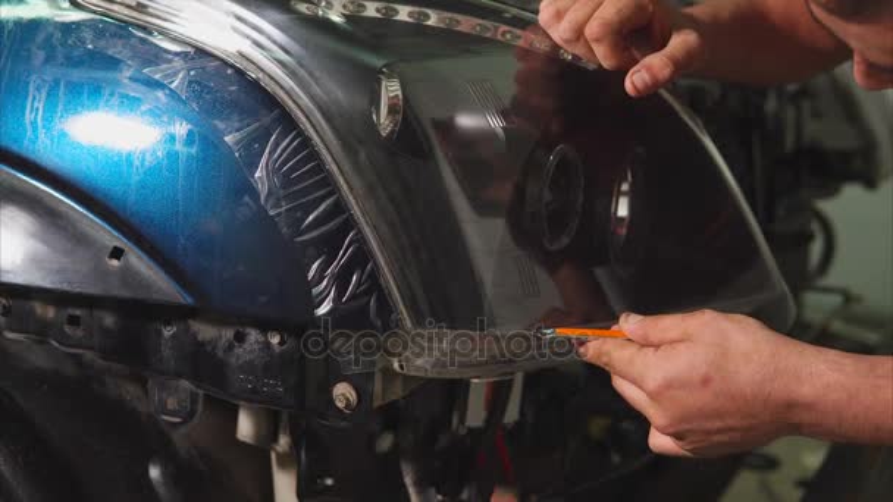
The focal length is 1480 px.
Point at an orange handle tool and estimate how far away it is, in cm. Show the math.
Location: (585, 332)
Edge pixels: (544, 330), (627, 336)
Span in pixels = sqrt((627 - 544)^2 + (336 - 330)^2) = 83 px
Actual span ≈ 6.0 cm
Depth = focal length * actual span / span in pixels = 1480 * 6.0 / 83 = 107.0 cm
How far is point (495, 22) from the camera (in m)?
1.171
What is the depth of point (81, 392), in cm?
116.7
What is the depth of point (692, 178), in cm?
125.4
